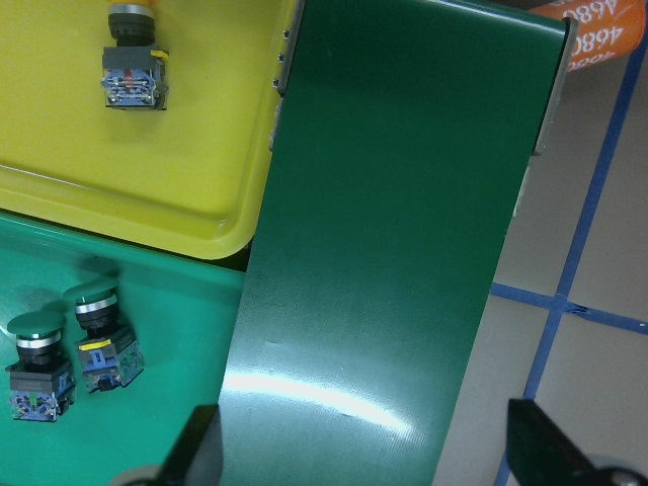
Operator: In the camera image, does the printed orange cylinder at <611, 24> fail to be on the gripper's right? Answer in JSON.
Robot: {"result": "no"}
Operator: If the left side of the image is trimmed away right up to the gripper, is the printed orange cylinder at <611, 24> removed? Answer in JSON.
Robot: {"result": "no"}
